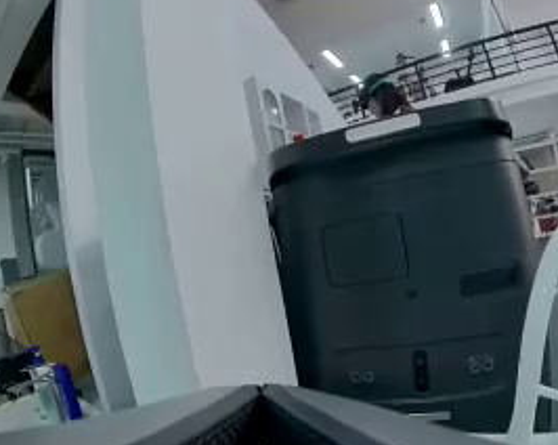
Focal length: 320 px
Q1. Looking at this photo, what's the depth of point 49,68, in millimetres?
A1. 1946 millimetres

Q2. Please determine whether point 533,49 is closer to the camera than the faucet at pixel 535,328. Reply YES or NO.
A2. NO

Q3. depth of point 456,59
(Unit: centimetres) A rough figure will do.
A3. 512 centimetres

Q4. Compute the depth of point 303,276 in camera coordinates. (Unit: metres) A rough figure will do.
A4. 0.63 metres

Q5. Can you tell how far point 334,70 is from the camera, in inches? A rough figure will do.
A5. 257 inches

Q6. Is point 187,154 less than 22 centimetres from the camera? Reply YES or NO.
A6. NO

